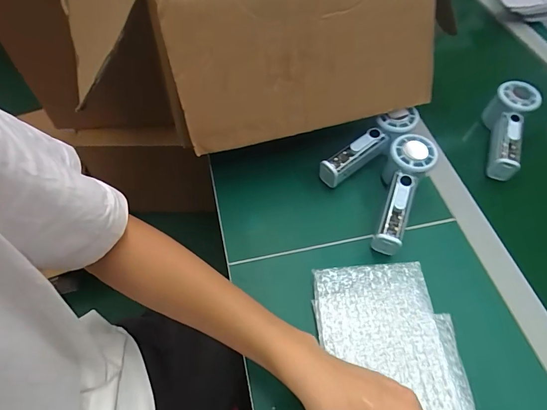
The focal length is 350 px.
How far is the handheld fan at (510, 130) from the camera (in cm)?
51.3
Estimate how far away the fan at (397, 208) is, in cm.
44.5
